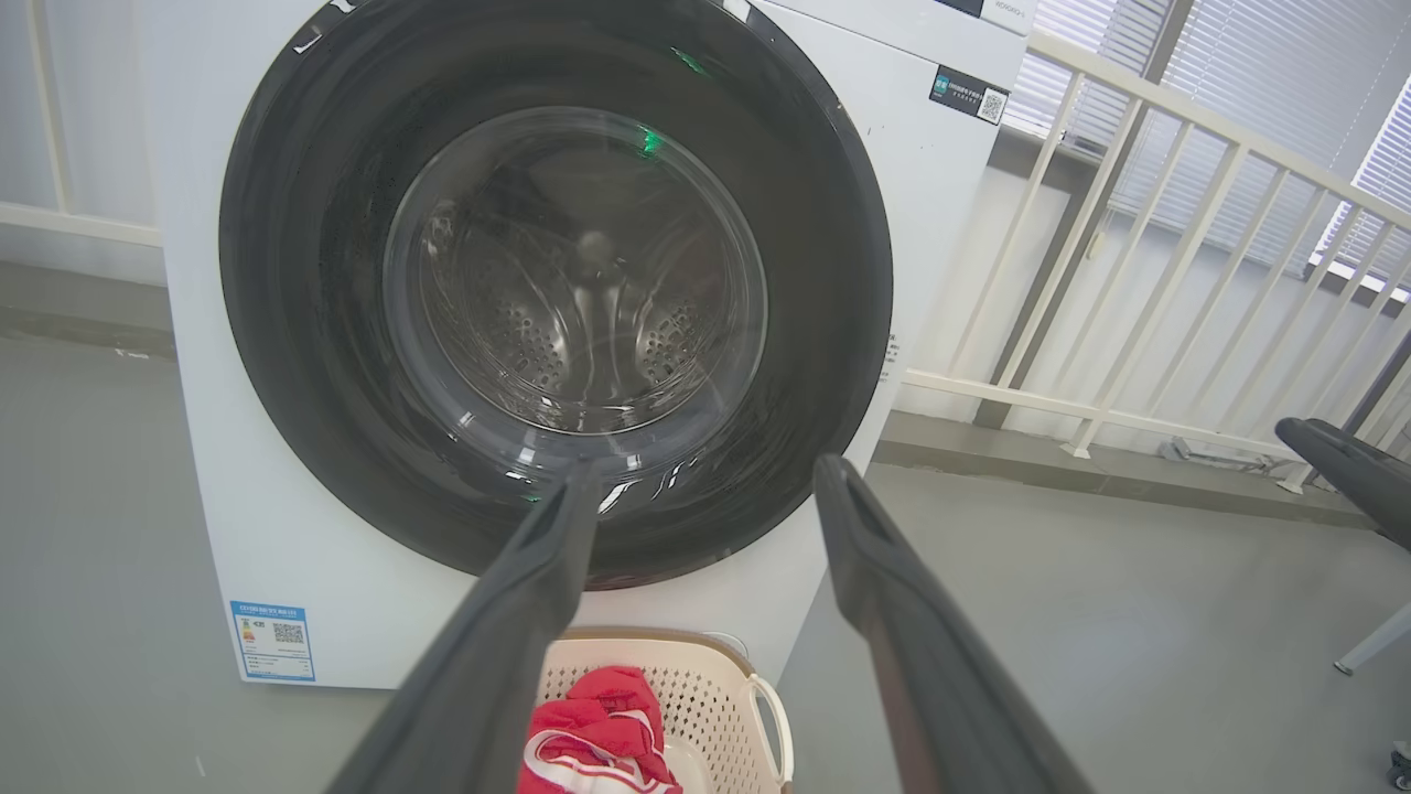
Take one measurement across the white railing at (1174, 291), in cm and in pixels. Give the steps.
Actual size ≈ 90.9 cm
Edges: (1118, 424), (1244, 129)
Size in pixels = √((1244 - 1118)² + (424 - 129)²) = 321 px
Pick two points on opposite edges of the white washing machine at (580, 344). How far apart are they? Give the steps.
Actual size ≈ 61.0 cm
Edges: (178, 344), (912, 344)
Size in pixels = 912 - 178 = 734 px
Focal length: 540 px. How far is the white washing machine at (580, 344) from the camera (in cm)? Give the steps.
Distance = focal length × actual size / size in pixels = 540 × 61.0 / 734 = 44.9 cm
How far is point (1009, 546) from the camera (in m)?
1.271
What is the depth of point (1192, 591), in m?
1.275
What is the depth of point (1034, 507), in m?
1.509
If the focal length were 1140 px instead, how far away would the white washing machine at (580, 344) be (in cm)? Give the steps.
Distance = focal length × actual size / size in pixels = 1140 × 61.0 / 734 = 94.7 cm
